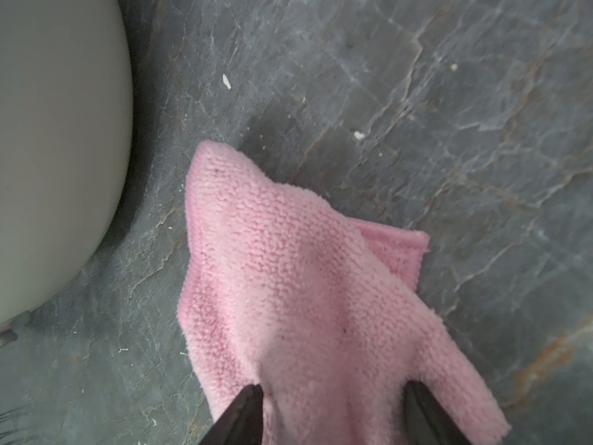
Q: How far is the pink terry cloth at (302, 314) from my fingertips? Use a full sentence.
A: The gap from the gripper tips to the pink terry cloth is around 0.030m.
